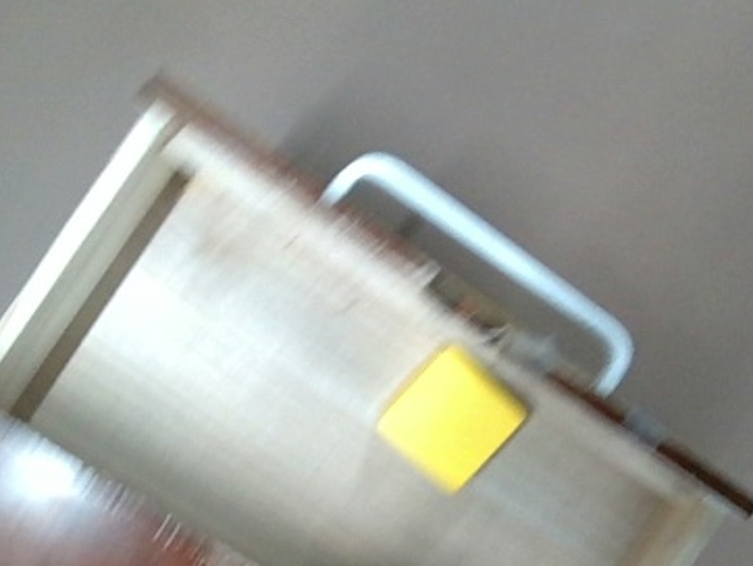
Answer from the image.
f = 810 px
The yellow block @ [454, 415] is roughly 5.2cm across.
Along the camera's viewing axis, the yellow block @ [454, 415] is 37.1cm out.
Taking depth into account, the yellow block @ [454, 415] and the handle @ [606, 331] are 9.6cm apart.
